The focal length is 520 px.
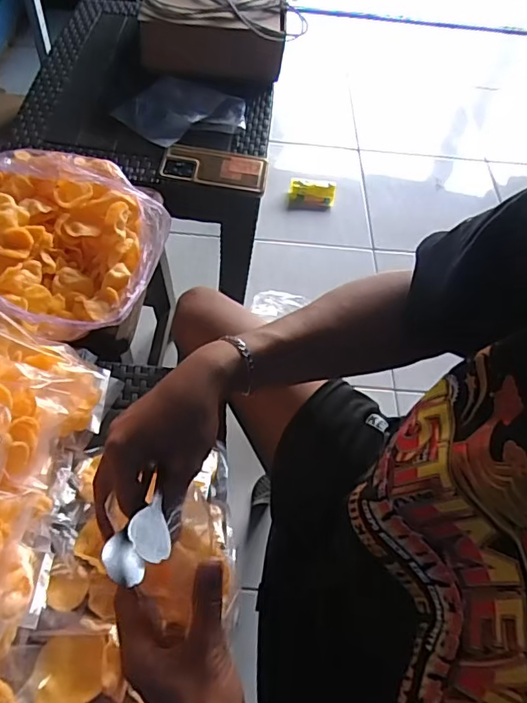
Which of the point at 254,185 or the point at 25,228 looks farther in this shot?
the point at 254,185

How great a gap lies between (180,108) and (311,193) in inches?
25.65

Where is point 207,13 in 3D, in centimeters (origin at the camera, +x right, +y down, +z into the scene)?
(-9.9, -60.4, 85.0)

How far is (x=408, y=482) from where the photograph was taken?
33.6cm

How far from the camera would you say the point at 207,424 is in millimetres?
374

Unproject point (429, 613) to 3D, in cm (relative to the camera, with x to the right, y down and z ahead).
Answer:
(10.7, 17.0, 37.7)

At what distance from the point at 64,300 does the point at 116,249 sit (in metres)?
0.089

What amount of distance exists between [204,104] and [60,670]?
0.803 meters

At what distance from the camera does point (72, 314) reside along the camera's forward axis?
23.87 inches

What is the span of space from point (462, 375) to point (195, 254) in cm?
109.4

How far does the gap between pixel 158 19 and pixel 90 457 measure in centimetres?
73.9

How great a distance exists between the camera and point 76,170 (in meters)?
0.644

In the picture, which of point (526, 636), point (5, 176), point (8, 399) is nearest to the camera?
point (526, 636)

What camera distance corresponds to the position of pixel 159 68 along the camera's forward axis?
2.960 feet

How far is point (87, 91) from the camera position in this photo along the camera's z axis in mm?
903

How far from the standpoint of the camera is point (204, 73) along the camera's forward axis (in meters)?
0.924

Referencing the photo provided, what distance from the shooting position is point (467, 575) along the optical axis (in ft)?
1.089

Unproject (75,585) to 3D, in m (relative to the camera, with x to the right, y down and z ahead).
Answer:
(-0.177, 0.213, 0.495)

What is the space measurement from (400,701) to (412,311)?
260 mm

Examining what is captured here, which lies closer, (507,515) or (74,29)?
(507,515)

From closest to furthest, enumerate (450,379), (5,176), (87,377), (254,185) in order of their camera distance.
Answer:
(450,379) → (87,377) → (5,176) → (254,185)

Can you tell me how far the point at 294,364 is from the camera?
0.414 meters
